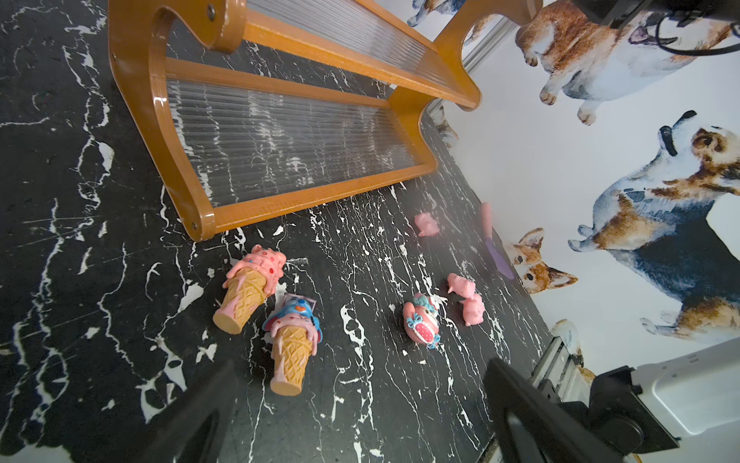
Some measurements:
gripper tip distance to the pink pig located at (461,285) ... 0.359 meters
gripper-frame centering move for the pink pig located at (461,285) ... 0.159 meters right, 0.179 meters down
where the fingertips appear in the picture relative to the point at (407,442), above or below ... above
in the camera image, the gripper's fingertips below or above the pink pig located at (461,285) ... below
